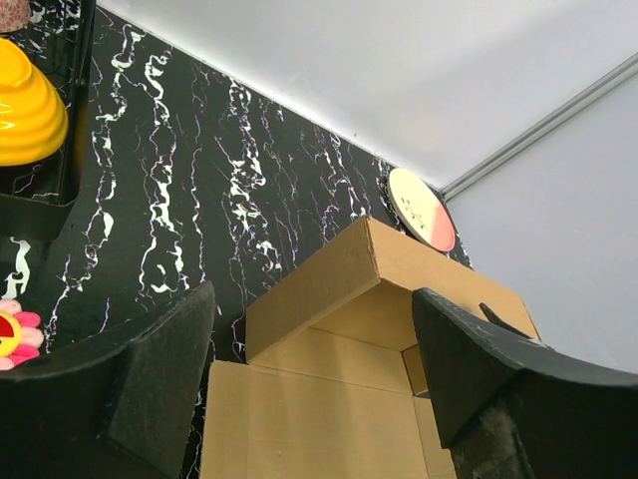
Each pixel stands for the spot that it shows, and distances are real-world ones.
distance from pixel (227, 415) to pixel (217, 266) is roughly 155 mm
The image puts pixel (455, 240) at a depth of 894 mm.
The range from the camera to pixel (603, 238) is 762 mm.
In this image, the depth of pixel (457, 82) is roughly 755 mm.
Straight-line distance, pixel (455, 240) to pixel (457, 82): 342 mm.
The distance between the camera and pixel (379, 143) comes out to 855 mm.
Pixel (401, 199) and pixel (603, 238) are 406 mm apart.
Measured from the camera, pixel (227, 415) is 324 mm away.
